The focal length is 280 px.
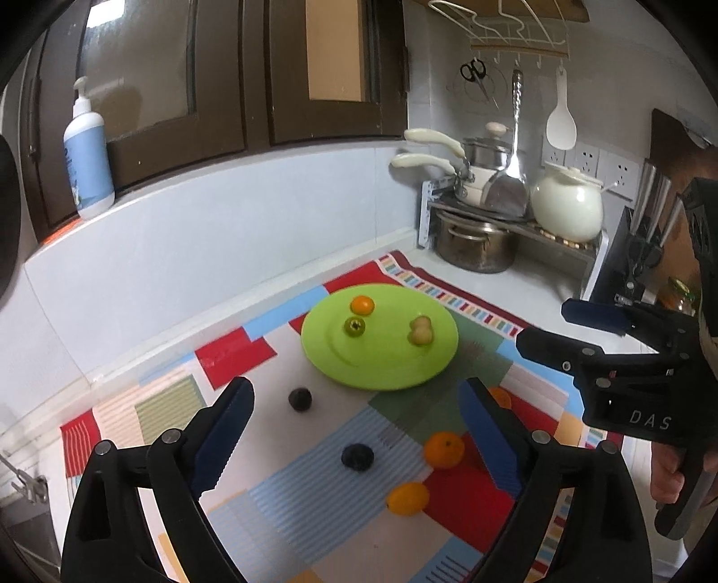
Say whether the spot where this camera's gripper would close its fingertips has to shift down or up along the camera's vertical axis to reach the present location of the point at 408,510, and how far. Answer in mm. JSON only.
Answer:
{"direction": "down", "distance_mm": 141}

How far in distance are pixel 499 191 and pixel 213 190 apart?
482 mm

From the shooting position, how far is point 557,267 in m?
0.565

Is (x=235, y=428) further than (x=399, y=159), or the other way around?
(x=399, y=159)

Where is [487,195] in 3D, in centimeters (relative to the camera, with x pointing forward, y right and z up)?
(45.9, 25.2, 20.9)

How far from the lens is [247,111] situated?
12.87 inches

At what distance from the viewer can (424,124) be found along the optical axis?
1.731 ft

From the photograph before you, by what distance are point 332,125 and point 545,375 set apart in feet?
1.805

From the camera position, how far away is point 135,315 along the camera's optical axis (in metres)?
0.285

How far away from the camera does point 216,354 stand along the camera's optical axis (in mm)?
357

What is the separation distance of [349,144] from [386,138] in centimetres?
13.8

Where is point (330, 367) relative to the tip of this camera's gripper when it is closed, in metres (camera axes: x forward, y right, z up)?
(0.200, -0.031, -0.044)

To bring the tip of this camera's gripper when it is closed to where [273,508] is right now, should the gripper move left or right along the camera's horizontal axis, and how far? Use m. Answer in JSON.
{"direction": "left", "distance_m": 0.078}

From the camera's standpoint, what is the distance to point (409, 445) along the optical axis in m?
0.258

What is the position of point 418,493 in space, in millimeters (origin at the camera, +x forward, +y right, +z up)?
(191, 53, -162)

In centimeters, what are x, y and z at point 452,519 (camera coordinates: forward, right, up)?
(18.5, 8.9, -19.9)

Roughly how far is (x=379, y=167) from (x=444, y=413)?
0.433 metres

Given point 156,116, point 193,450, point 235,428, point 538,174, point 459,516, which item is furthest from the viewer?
point 538,174

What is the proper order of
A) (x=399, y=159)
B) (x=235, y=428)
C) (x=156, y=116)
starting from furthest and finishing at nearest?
(x=399, y=159)
(x=156, y=116)
(x=235, y=428)

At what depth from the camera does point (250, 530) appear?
0.178 metres

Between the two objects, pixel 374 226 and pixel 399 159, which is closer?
pixel 399 159

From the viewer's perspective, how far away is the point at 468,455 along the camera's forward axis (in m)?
0.239

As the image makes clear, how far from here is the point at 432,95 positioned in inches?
18.71

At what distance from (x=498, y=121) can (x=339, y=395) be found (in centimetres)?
62.8

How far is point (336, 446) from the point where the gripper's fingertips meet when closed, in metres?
0.174

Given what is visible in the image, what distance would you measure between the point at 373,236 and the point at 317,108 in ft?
0.921

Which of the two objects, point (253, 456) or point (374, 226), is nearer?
point (253, 456)
